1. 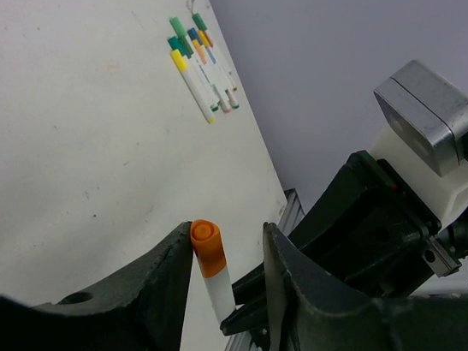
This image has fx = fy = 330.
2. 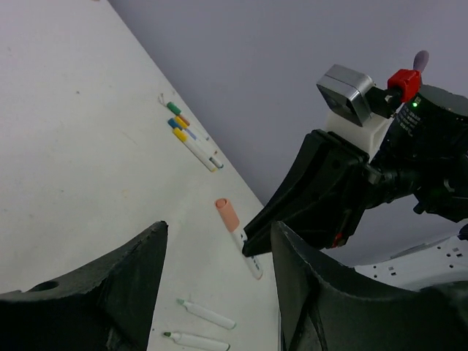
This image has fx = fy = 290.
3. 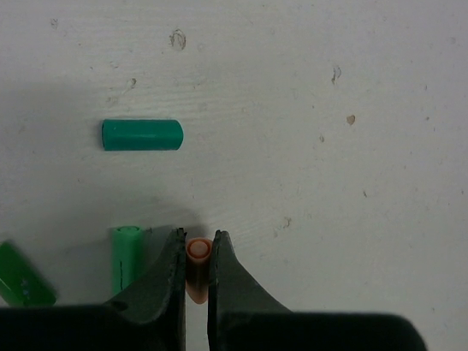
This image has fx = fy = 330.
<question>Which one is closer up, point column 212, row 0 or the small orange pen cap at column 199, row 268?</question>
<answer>The small orange pen cap at column 199, row 268.</answer>
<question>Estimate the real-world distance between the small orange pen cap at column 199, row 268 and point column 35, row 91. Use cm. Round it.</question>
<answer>9 cm.</answer>
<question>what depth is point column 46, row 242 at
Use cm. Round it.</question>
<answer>12 cm.</answer>
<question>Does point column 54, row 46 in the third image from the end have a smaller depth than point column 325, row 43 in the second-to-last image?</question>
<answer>Yes.</answer>
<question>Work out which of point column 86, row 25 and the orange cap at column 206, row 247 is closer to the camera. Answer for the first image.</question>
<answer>The orange cap at column 206, row 247.</answer>
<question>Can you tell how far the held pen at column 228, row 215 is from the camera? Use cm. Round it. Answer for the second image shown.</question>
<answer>23 cm.</answer>
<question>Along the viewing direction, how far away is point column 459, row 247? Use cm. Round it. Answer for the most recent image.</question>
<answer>26 cm.</answer>
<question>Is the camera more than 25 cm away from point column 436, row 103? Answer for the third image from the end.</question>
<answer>No.</answer>
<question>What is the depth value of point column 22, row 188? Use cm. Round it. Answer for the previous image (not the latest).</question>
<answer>26 cm.</answer>
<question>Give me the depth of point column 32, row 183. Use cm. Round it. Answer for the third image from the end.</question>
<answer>27 cm.</answer>
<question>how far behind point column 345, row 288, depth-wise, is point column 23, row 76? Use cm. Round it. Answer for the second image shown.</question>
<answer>26 cm.</answer>
